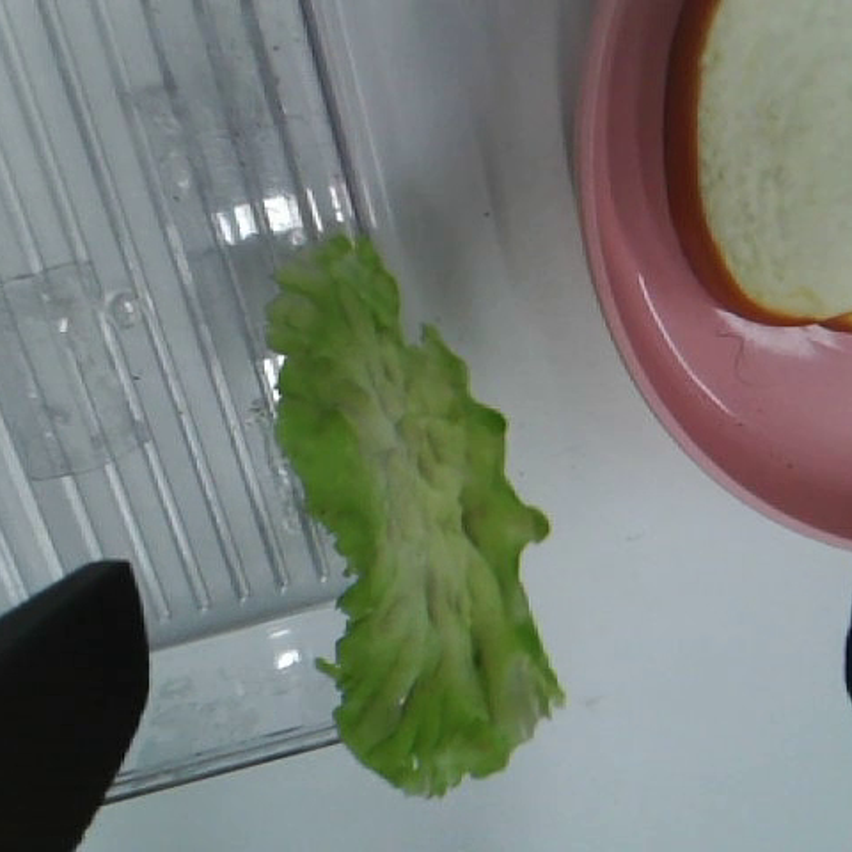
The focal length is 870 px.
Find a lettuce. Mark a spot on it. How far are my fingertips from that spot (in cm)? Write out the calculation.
Where the fingertips would meet: at (496, 617), depth ≈ 12.1 cm
Lettuce: at (442, 675), depth ≈ 14.4 cm
Ahead = object depth − fingertip depth = 14.4 − 12.1 = 2.3 cm
Right of the fingertips ≈ -0.9 cm
Down from the fingertips ≈ 1.5 cm
Total distance = √(ahead² + right² + down²) = √(2.3² + (-0.9)² + 1.5²) = 2.9 cm
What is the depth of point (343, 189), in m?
0.219
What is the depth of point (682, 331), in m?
0.226
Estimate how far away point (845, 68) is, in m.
0.201
